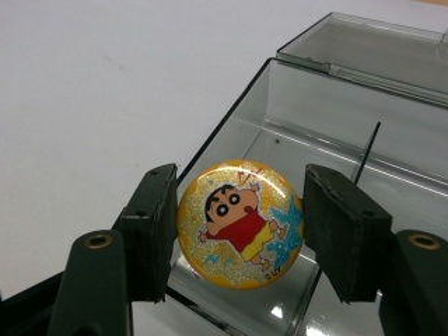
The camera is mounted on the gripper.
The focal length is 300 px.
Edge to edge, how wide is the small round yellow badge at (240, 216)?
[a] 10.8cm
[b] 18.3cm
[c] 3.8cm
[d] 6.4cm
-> [c] 3.8cm
